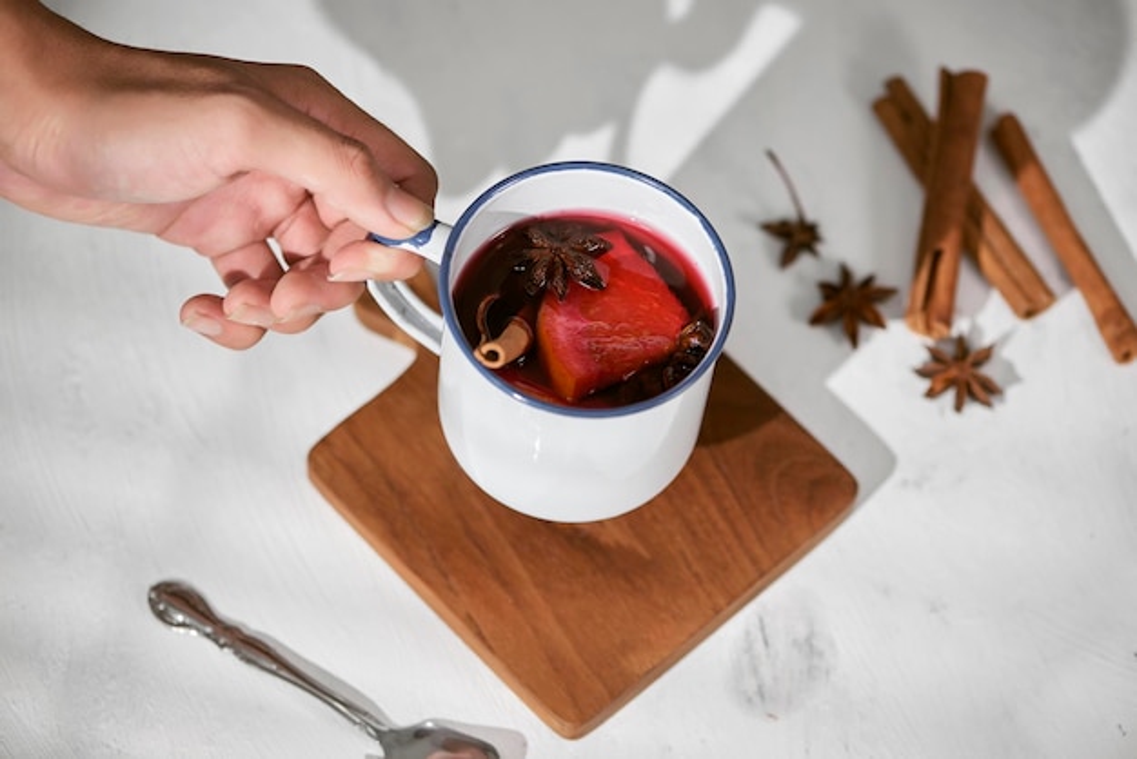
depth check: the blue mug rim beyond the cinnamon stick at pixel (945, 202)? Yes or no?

no

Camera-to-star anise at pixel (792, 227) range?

67.9 cm

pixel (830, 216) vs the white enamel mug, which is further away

pixel (830, 216)

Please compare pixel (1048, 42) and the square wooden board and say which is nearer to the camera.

the square wooden board

